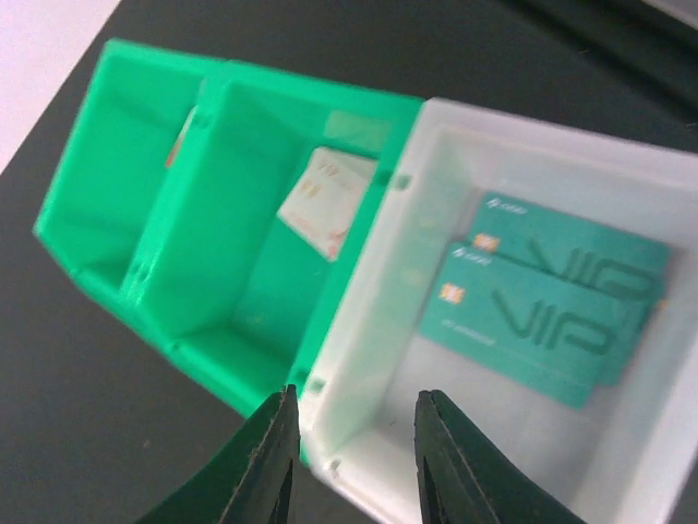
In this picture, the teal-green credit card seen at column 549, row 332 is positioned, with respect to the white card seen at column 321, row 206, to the right.
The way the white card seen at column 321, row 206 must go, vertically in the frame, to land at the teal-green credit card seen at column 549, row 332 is down.
